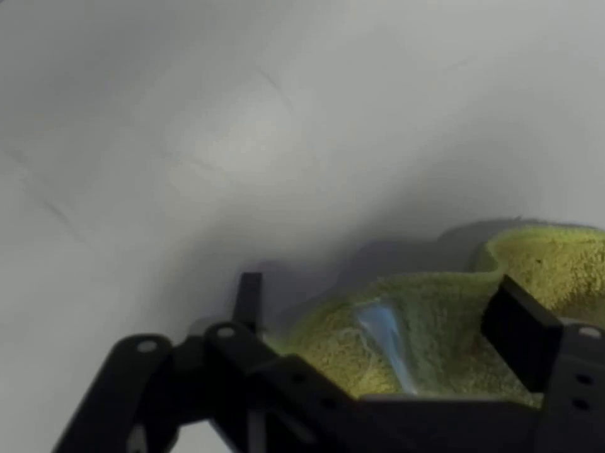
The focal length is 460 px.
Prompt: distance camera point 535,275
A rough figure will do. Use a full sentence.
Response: Looking through the camera, point 535,275 is about 0.16 m away.

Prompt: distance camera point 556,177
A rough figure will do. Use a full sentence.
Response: Looking through the camera, point 556,177 is about 0.18 m away.

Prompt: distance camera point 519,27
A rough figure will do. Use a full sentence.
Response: Looking through the camera, point 519,27 is about 0.17 m away.

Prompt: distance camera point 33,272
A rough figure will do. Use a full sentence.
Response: Looking through the camera, point 33,272 is about 0.16 m away.

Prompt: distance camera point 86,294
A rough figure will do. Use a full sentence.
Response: Looking through the camera, point 86,294 is about 0.17 m away.

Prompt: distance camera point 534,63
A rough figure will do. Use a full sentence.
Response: Looking through the camera, point 534,63 is about 0.17 m away.

